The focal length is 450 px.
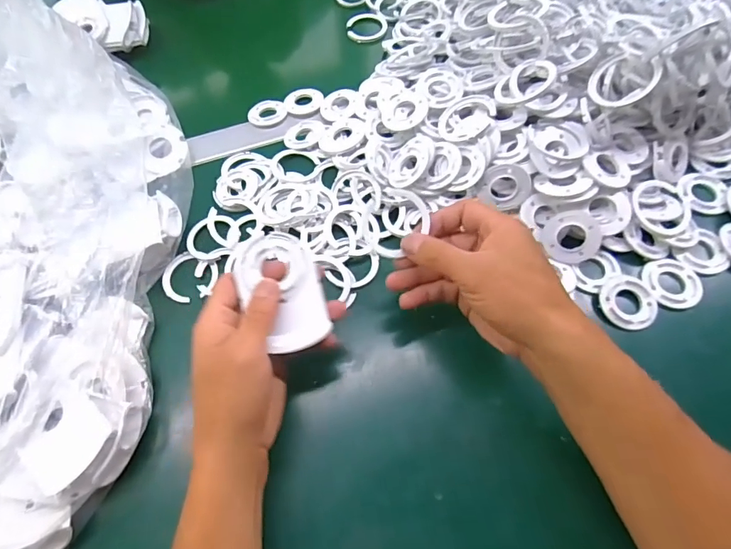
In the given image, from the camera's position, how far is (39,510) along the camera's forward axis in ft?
1.015

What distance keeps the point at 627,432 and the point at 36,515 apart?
0.393m

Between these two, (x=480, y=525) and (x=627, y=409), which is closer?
(x=627, y=409)

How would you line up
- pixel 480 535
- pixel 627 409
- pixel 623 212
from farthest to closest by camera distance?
1. pixel 623 212
2. pixel 480 535
3. pixel 627 409

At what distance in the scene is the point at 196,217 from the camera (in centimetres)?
43.0

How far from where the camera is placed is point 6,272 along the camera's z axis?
1.119 ft

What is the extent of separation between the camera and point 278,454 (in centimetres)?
32.8

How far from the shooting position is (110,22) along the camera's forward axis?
512 mm

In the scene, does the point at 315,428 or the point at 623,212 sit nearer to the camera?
the point at 315,428

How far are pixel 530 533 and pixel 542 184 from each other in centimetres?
27.0

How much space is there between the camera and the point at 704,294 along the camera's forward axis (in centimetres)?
40.2

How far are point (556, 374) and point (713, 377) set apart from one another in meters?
0.163

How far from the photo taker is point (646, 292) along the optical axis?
395 mm

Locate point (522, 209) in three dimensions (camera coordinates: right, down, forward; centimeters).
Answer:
(13.7, -5.9, 41.5)

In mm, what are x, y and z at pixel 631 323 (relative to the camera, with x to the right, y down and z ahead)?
(210, 37, 387)

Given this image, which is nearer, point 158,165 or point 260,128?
point 158,165

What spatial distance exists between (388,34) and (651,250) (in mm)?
382

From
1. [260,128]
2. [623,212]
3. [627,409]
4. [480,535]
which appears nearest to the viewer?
[627,409]

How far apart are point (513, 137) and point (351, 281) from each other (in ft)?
0.643

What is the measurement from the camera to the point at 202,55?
0.928 m

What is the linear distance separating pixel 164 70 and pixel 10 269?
0.719 meters

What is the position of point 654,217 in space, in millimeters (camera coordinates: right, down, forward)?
(243, -50, 409)

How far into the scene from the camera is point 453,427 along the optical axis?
353 millimetres
